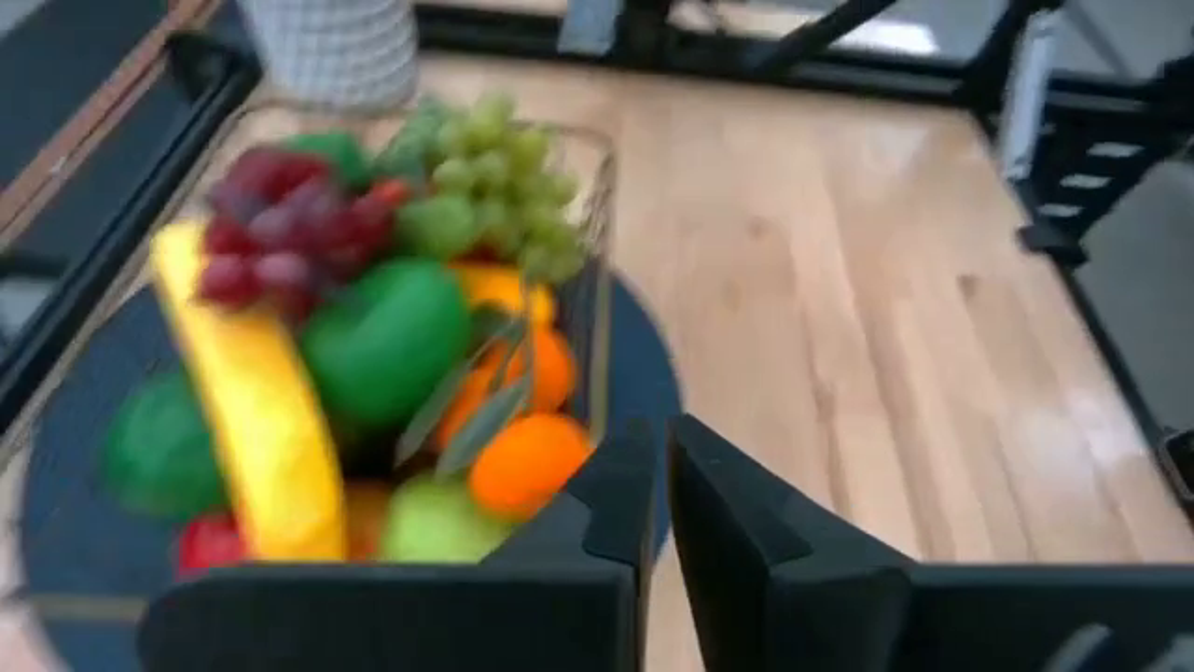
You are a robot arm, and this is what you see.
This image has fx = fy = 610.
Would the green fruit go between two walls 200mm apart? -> Yes
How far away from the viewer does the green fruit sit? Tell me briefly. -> I'd estimate 237mm.
